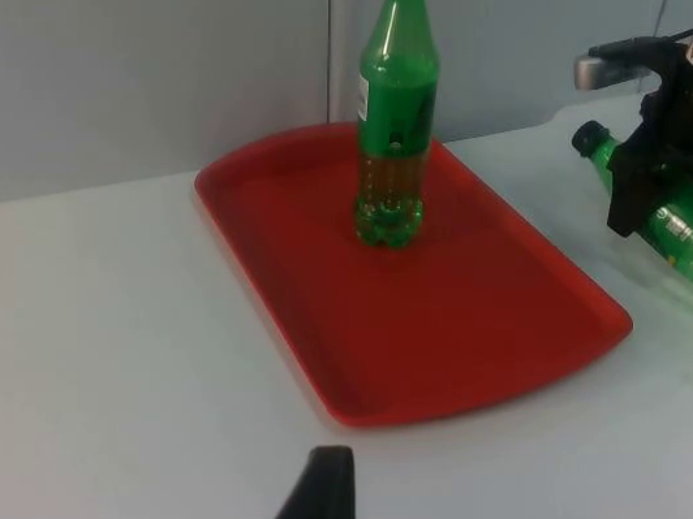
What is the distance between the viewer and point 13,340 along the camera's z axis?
1.937 feet

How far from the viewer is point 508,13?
802 millimetres

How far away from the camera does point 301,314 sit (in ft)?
2.039

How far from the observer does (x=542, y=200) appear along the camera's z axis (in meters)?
0.770

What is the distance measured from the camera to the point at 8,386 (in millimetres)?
554

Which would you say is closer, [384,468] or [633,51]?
[384,468]

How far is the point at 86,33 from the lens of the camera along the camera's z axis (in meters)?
0.662

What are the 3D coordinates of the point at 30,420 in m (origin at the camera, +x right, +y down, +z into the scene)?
(-0.209, 0.107, 0.531)

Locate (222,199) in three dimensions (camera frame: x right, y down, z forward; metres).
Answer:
(-0.114, -0.055, 0.737)

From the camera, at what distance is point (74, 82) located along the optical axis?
0.684 meters

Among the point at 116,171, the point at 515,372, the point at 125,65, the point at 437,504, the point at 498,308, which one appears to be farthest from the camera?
the point at 116,171

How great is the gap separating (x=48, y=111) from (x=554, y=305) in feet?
1.486

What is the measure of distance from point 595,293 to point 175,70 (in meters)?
0.408

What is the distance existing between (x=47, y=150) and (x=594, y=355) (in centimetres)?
49.1

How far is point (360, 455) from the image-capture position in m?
0.519

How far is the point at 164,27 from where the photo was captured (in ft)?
2.251

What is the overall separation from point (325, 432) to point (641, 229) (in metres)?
0.321

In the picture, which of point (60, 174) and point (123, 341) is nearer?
point (123, 341)

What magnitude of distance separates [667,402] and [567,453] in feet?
0.312

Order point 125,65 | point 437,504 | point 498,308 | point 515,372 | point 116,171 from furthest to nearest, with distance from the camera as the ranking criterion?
point 116,171, point 125,65, point 498,308, point 515,372, point 437,504

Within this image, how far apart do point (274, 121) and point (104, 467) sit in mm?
398

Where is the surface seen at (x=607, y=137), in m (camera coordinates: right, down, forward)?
(0.233, -0.109, 0.719)

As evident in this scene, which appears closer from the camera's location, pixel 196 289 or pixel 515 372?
pixel 515 372
